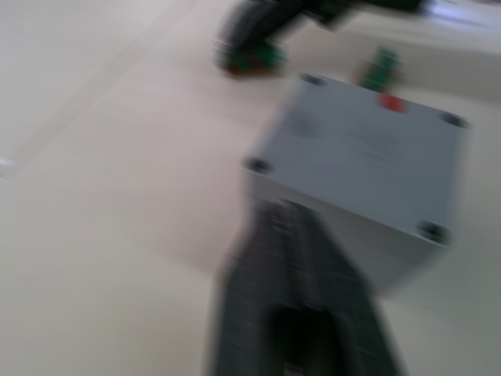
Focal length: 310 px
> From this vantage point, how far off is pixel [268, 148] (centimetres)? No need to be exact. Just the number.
11
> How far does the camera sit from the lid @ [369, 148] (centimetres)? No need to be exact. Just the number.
11
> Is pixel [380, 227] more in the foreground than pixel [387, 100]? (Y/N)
Y
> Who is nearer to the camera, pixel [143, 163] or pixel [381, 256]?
pixel [381, 256]
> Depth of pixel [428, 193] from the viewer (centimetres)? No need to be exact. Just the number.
10
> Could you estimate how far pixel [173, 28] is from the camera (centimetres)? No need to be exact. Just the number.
26
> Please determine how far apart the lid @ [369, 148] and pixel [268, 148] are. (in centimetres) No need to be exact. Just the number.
4
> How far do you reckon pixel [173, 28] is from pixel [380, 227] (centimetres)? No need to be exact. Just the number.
25
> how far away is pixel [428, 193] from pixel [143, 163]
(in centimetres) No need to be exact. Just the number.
14
